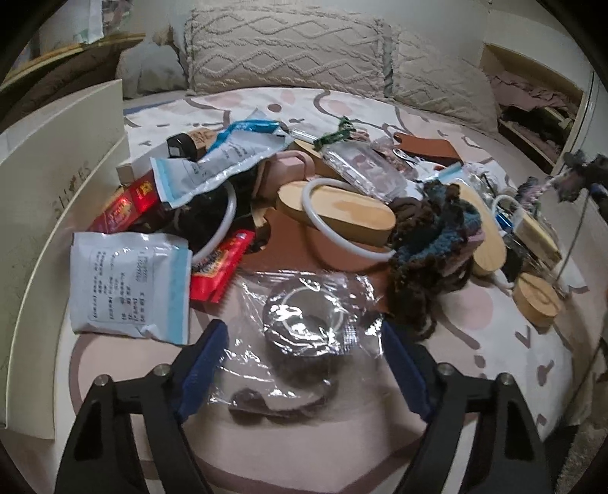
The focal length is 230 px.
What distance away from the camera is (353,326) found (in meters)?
0.12

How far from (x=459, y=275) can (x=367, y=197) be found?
0.338ft

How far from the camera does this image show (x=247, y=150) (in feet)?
0.50

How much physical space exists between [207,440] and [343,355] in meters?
0.09

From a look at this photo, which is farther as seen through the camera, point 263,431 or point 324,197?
point 324,197

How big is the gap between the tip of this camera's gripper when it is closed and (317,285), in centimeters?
2.2

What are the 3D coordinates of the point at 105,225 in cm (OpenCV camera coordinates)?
(-14.9, -2.7, 13.0)

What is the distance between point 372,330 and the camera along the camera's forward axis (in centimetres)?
12.4

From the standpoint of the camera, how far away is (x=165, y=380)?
0.06 metres

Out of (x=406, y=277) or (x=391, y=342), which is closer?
(x=391, y=342)

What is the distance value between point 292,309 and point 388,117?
462 millimetres

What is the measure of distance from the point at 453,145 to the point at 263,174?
1.629 ft

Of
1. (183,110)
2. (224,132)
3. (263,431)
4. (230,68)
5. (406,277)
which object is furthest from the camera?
(230,68)

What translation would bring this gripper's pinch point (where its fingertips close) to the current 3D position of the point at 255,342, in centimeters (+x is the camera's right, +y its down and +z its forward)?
(-2.5, 1.0, -0.9)

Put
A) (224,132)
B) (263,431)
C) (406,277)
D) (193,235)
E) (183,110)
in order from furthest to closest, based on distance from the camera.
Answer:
(183,110) → (224,132) → (193,235) → (406,277) → (263,431)

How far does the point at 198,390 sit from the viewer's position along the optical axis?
7.1 cm

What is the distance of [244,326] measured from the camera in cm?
12.6

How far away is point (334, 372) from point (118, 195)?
0.24 metres

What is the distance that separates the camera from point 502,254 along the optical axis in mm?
153

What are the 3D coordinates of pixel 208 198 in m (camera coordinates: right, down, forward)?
(-0.065, -0.043, 0.151)

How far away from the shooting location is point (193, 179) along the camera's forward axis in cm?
13.4

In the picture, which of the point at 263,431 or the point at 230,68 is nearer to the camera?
the point at 263,431

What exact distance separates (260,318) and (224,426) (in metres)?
0.07

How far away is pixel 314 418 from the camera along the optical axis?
99mm

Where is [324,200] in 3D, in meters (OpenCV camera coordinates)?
(0.017, -0.043, 0.162)

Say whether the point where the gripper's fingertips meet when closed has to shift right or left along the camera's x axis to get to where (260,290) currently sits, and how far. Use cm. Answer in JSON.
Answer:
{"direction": "left", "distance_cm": 2.4}

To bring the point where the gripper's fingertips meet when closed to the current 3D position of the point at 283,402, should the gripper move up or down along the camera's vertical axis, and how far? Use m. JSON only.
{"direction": "down", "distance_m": 0.037}
